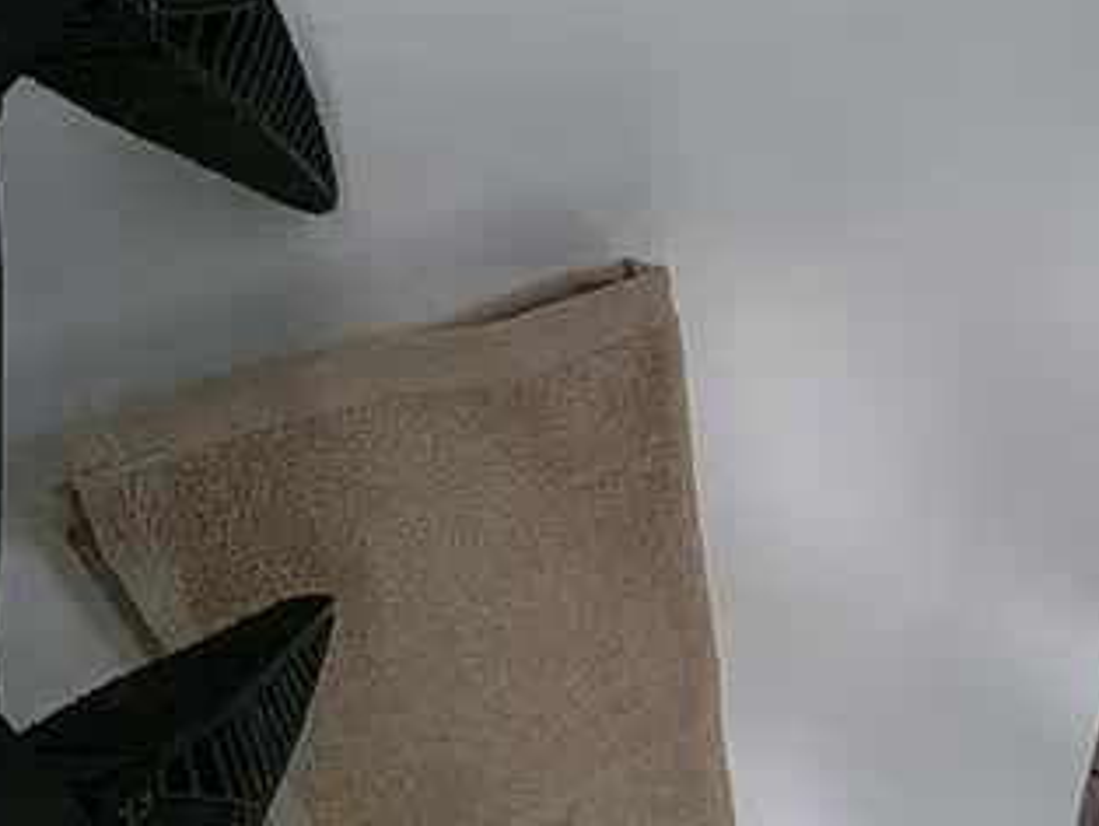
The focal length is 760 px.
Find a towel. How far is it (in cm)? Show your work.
Position in the image: (432, 470)
Endpoints: (112, 604), (700, 539)
Span in the image = sqrt((700 - 112)**2 + (604 - 539)**2) = 592 px
True span ~ 17.5 cm
Distance from the camera = focal length * true span / span in the image = 760 * 17.5 / 592 = 22.5 cm
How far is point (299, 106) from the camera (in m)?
0.157
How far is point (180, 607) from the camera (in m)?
0.188
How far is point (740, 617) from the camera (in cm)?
32.6
